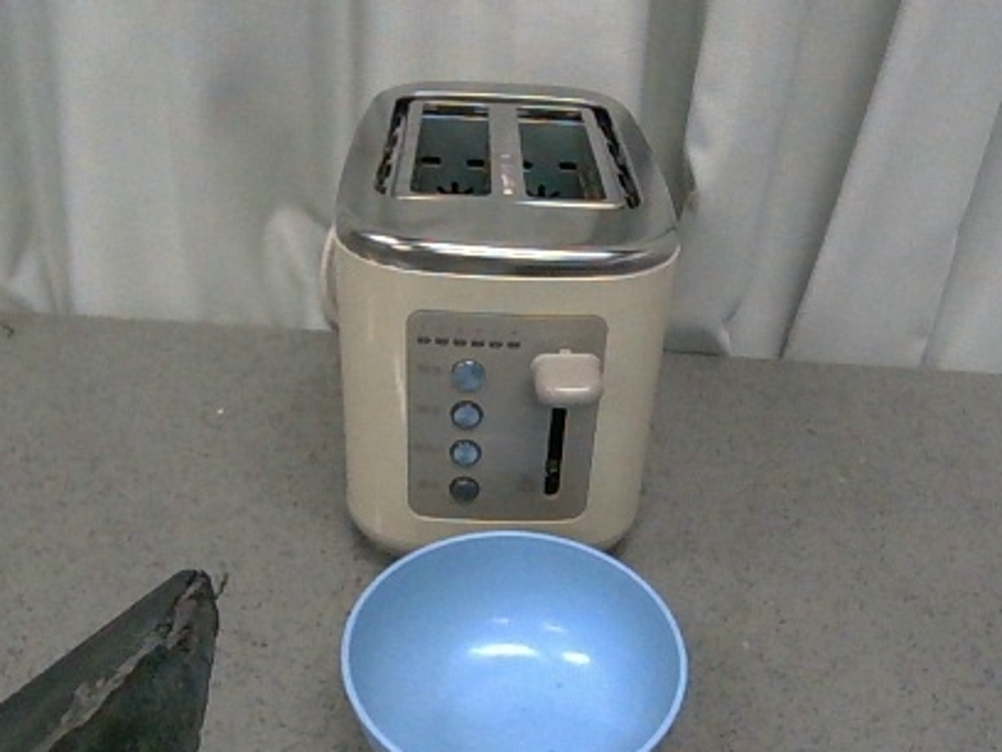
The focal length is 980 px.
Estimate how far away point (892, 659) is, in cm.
47.1
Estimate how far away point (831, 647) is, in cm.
47.7
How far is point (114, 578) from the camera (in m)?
0.487
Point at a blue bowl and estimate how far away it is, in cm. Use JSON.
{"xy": [514, 677], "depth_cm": 44.0}
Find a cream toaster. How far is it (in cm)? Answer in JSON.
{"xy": [509, 313], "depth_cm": 40.8}
